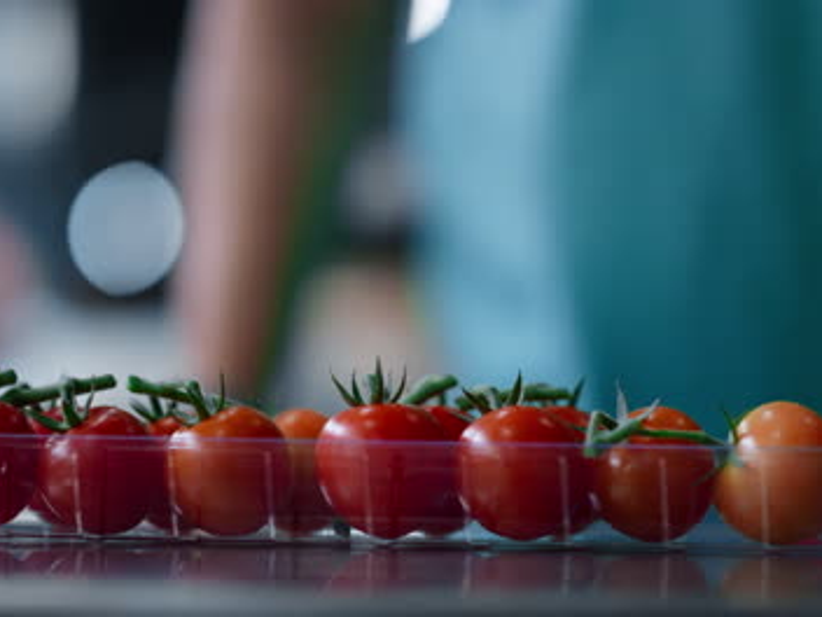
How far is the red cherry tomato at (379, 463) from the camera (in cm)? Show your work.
Edges: (316, 472), (455, 472)
Actual size ≈ 3.2 cm
Size in pixels = 455 - 316 = 139 px
Focal length ≈ 2490 px
Depth = focal length * actual size / size in pixels = 2490 * 3.2 / 139 = 57.3 cm
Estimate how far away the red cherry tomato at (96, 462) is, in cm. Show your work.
Edges: (98, 405), (98, 534)
Actual size ≈ 3.0 cm
Size in pixels = 534 - 405 = 129 px
Depth = focal length * actual size / size in pixels = 2490 * 3.0 / 129 = 57.9 cm
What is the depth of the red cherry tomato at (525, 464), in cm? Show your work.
Edges: (523, 405), (523, 541)
Actual size ≈ 3.1 cm
Size in pixels = 541 - 405 = 136 px
Depth = focal length * actual size / size in pixels = 2490 * 3.1 / 136 = 56.8 cm
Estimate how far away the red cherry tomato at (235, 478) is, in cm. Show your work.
Edges: (230, 406), (230, 535)
Actual size ≈ 3.0 cm
Size in pixels = 535 - 406 = 129 px
Depth = focal length * actual size / size in pixels = 2490 * 3.0 / 129 = 57.9 cm
